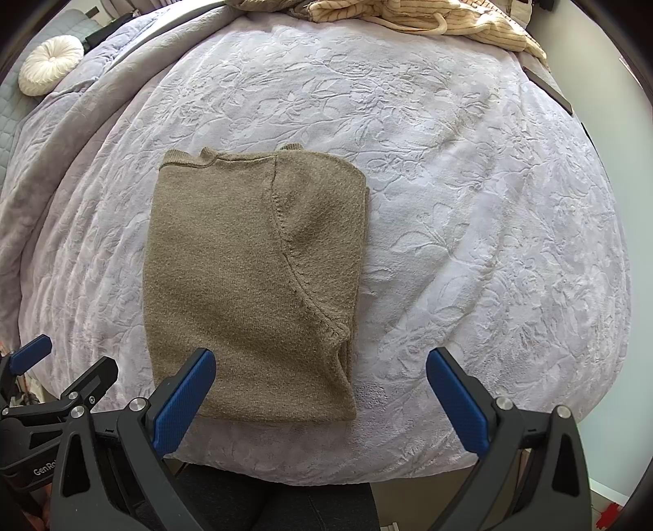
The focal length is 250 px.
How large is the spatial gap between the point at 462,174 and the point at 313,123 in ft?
0.68

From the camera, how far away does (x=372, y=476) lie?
0.21m

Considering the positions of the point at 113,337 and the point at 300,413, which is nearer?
the point at 300,413

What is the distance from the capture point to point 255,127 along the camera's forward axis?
0.29 m

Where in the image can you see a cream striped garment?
(429, 16)

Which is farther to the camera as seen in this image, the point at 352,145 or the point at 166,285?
the point at 352,145

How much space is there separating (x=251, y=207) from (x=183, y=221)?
0.07m

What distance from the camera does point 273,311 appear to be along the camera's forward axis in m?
0.21

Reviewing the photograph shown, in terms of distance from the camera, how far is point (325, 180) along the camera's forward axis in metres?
0.22

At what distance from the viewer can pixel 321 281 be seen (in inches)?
8.42

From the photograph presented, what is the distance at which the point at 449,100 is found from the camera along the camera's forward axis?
0.958 feet

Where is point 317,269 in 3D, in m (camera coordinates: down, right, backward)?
(-0.009, -0.004, -0.216)

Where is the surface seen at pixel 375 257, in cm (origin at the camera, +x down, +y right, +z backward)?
(-2.2, 5.2, -24.2)

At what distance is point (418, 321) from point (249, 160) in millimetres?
250

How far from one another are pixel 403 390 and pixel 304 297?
0.14 meters

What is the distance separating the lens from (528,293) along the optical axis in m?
0.25

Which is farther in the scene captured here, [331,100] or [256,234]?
[331,100]

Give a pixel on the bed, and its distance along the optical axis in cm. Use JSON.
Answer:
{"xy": [490, 204], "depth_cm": 26.5}

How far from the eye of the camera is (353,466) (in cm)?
21.6
